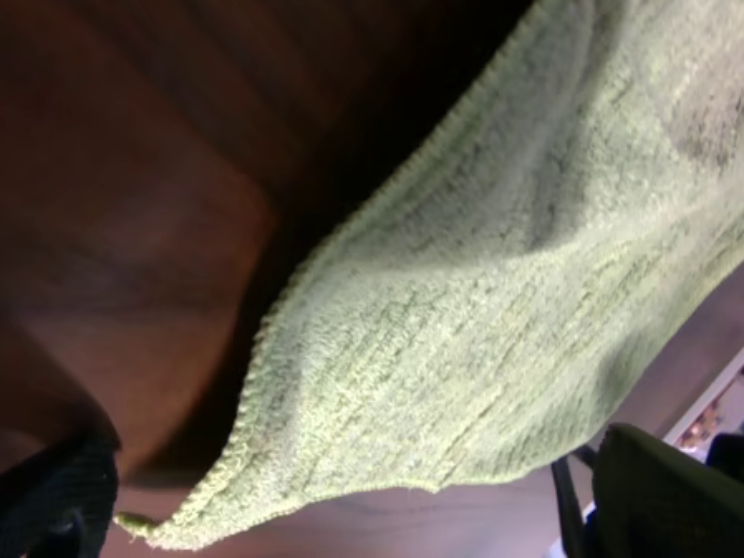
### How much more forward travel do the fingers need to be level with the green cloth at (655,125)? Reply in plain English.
Moving straight along its axis, the tool tip reaches the level of the green cloth at (655,125) after 2.8 in.

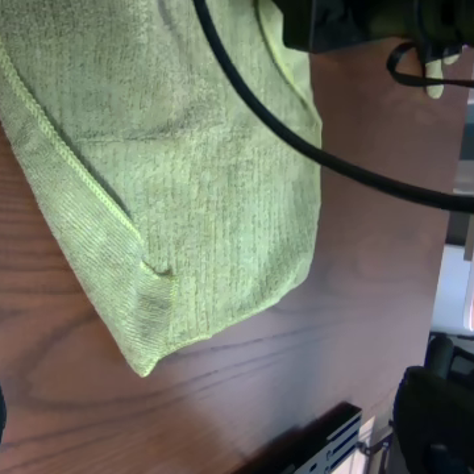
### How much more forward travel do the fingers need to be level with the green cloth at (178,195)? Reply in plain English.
Moving straight along its axis, the tool tip reaches the level of the green cloth at (178,195) after 7.8 in.

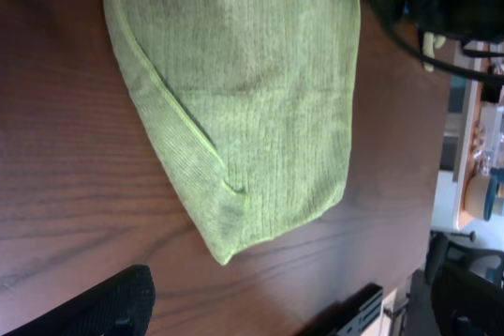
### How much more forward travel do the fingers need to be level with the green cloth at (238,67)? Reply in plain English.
Moving straight along its axis, the tool tip reaches the level of the green cloth at (238,67) after 8.2 in.

